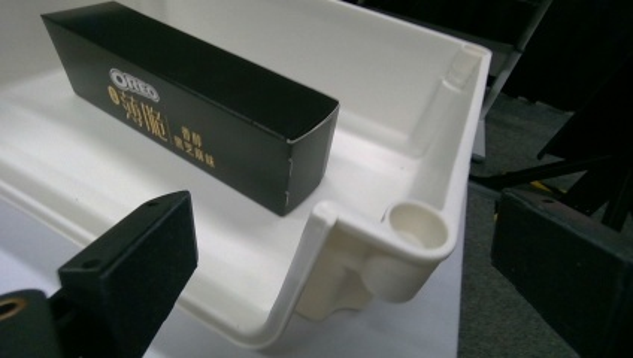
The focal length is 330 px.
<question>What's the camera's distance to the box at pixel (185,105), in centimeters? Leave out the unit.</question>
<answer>16.8</answer>
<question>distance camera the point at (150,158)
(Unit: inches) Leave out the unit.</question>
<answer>7.9</answer>
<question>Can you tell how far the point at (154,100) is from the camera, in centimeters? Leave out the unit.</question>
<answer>18.2</answer>
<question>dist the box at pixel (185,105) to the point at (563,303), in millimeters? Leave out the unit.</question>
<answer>169</answer>
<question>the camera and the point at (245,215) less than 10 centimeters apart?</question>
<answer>no</answer>
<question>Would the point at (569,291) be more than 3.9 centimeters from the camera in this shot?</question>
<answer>yes</answer>
